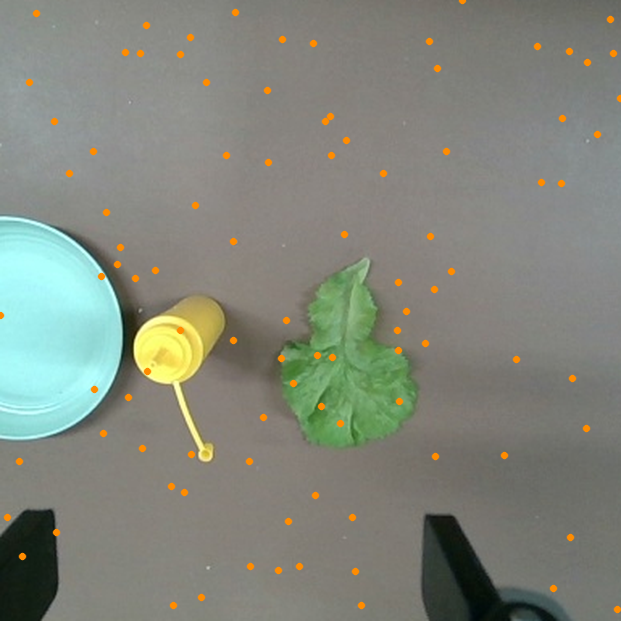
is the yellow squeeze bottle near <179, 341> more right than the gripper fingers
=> No
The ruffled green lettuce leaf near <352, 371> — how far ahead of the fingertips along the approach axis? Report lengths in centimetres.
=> 39
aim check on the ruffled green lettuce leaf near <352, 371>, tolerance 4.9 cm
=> No
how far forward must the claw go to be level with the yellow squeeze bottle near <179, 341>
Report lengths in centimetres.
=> 25
